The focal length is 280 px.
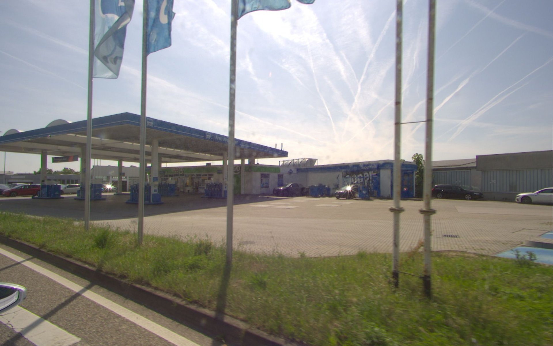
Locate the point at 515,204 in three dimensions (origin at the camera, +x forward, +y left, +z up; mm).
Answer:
(24973, -21072, -2194)

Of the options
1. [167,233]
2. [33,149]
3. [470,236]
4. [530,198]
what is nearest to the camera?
[167,233]

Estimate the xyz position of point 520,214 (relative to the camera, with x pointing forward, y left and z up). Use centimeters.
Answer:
(1684, -1450, -210)

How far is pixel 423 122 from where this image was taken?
339 centimetres

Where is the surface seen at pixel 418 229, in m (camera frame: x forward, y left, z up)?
(11.53, -5.79, -2.00)

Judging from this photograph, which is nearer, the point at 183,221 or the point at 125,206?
the point at 183,221

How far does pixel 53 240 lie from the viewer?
5834 mm

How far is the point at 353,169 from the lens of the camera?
33.1 meters

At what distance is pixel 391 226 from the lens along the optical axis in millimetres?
12180

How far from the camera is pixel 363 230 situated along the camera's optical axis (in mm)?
10907

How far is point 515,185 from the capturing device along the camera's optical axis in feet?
90.2

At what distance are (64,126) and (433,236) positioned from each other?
951 inches

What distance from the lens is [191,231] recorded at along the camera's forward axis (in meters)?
9.59

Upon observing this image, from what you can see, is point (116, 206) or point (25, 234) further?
point (116, 206)

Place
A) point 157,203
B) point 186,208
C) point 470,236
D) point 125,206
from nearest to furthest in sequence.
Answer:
point 470,236 < point 186,208 < point 125,206 < point 157,203

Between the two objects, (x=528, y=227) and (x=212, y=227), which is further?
(x=528, y=227)

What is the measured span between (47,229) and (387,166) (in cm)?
2830

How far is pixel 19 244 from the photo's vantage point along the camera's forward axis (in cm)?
622

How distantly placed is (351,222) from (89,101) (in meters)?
10.8

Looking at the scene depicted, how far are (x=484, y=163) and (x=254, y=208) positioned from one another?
25.7 m

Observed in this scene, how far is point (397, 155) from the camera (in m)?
3.52

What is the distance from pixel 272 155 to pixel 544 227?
25866 millimetres

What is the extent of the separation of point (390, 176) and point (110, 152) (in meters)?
33.0
